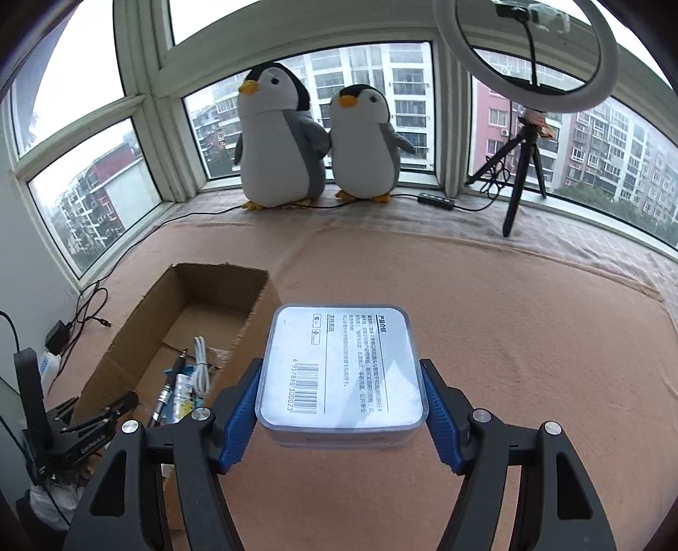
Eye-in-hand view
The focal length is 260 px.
- Work out how far the cardboard box at x=126, y=339 is from point x=343, y=263.
a) 61cm
b) 29cm
- b)
- whether the cardboard box at x=126, y=339 is farther from the viewer than point x=212, y=396
a) No
b) Yes
- b)
- Which would the camera see as farther away: point x=268, y=148 or point x=543, y=328?
a) point x=268, y=148
b) point x=543, y=328
- a)
- How much farther from the camera is point x=205, y=210 than point x=473, y=440?
a) 50cm
b) 26cm
c) 13cm
- a)
- If you stretched a string from point x=473, y=440 straight to point x=205, y=210, how long would it be?
a) 520cm
b) 67cm
c) 132cm
d) 263cm
- b)
